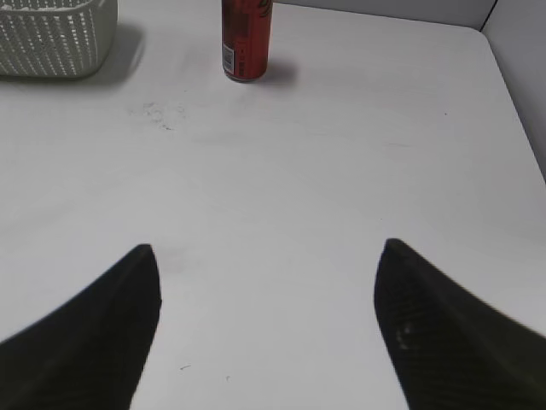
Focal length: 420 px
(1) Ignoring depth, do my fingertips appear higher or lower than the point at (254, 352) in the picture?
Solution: higher
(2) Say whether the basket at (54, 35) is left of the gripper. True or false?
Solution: true
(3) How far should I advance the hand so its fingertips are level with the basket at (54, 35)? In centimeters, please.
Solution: 34.5 centimeters
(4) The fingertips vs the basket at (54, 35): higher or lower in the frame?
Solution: lower
